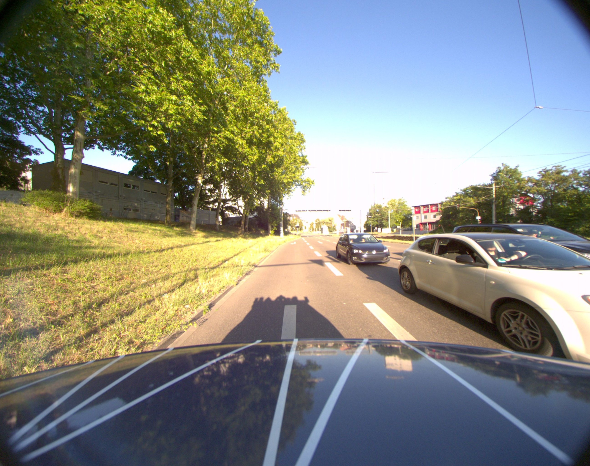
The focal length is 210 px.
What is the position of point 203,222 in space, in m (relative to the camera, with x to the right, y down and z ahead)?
(-16.97, -2.29, 38.03)

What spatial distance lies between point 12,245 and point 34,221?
3883 millimetres

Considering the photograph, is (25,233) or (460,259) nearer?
(460,259)

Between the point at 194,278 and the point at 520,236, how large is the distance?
10.2m

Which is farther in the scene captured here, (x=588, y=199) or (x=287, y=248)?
(x=588, y=199)

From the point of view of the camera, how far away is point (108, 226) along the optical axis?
11.7 metres

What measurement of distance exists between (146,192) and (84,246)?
81.6 feet

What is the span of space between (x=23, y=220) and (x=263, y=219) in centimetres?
4540

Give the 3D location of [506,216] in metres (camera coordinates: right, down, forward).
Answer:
(44.08, -3.96, 43.42)

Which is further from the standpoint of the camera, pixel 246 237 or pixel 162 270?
pixel 246 237

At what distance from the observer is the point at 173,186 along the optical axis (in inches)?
1257

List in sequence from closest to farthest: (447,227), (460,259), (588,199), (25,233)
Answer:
(460,259) < (25,233) < (588,199) < (447,227)

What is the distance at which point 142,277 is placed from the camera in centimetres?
625

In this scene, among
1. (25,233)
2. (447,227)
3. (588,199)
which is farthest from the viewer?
(447,227)

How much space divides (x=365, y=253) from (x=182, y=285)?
22.4 feet

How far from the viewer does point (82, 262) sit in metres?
6.14

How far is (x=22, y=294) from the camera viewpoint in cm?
411

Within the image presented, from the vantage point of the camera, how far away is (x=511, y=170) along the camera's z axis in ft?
141

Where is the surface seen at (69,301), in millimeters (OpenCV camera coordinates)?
(-4581, 1342, 4191)

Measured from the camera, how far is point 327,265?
10235 mm

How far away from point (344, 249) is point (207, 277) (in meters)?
6.09

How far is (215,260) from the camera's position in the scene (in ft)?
35.3

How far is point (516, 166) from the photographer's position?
135 ft
